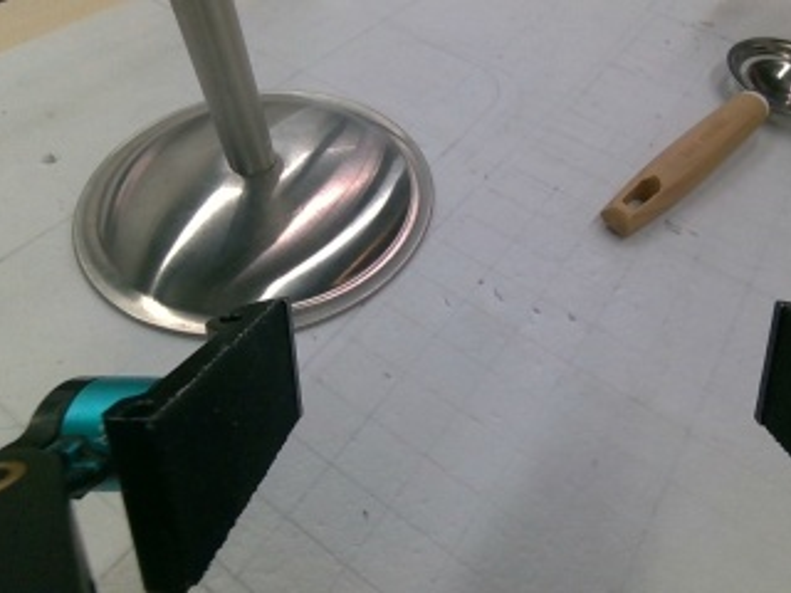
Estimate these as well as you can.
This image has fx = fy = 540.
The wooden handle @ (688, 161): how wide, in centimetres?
2.2

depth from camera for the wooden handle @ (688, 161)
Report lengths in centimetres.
24.8

